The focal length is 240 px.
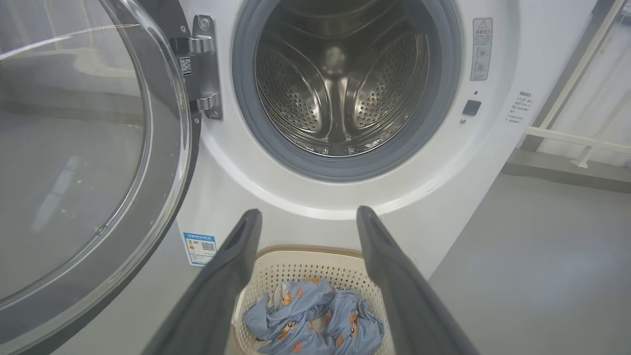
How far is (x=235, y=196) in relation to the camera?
17.55 inches

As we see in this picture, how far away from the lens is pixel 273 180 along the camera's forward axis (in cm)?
44.3

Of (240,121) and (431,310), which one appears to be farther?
(240,121)

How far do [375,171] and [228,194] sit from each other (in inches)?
10.50

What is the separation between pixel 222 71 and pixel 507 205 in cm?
116.1

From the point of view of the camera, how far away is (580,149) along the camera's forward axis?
3.525 ft

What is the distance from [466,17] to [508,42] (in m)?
0.068

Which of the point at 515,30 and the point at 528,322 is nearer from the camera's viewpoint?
the point at 515,30

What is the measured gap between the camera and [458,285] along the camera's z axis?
24.66 inches

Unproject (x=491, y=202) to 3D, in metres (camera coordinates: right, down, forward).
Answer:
(0.731, 0.134, 0.987)

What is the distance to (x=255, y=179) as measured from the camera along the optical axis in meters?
0.441

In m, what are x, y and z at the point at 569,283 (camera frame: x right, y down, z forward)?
(0.742, 0.331, 0.664)

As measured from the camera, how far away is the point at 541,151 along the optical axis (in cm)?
119.8

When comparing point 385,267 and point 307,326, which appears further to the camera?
point 307,326

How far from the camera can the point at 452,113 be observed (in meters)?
0.369

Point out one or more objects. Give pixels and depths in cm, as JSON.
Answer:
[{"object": "basket", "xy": [305, 256], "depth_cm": 51.4}]

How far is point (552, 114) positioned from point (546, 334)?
983 millimetres

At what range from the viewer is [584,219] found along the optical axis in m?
0.957
